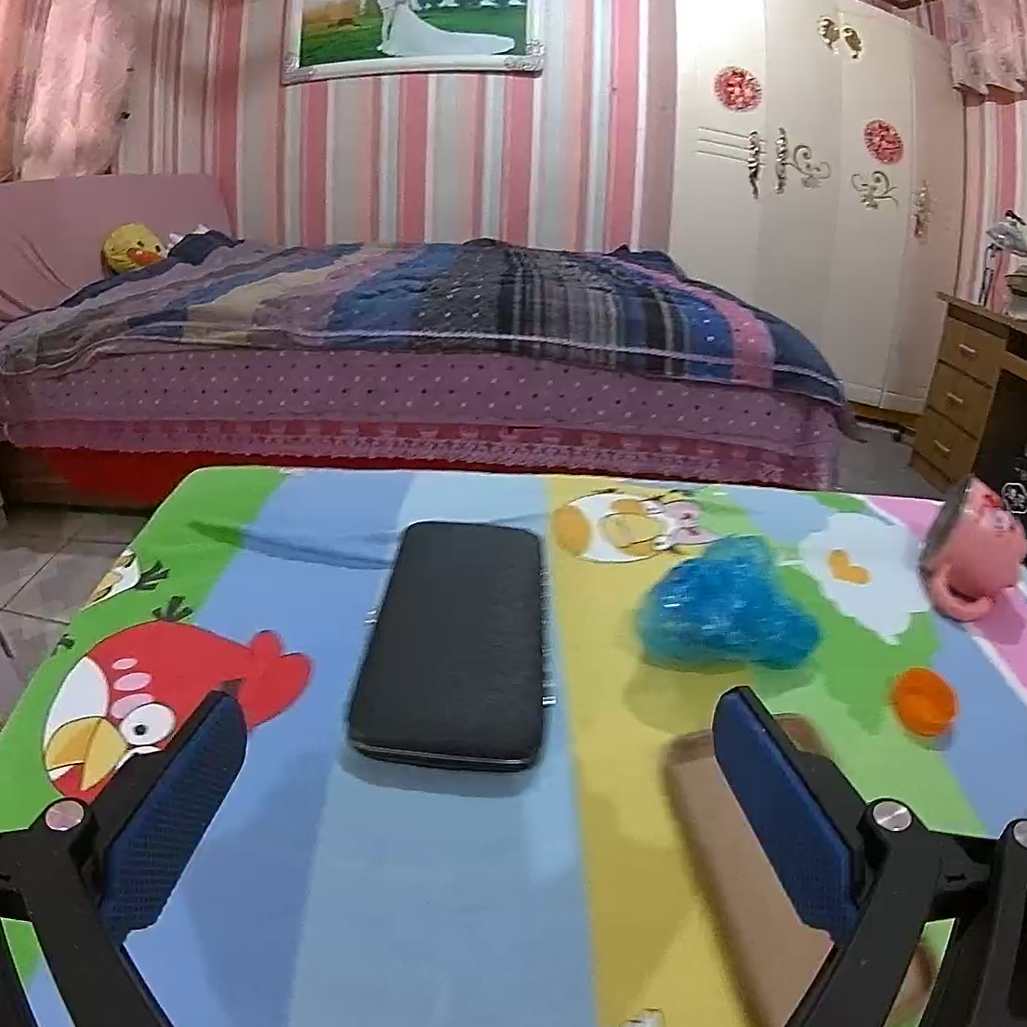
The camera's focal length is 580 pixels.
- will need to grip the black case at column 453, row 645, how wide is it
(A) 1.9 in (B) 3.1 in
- B
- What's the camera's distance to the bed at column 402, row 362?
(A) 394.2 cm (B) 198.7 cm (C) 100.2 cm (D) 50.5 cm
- C
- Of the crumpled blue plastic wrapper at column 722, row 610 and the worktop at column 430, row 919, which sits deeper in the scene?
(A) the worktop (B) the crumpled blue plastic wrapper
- B
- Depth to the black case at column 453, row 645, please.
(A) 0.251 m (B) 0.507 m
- A
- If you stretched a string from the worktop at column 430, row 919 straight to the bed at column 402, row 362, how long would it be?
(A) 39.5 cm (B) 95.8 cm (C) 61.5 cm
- B
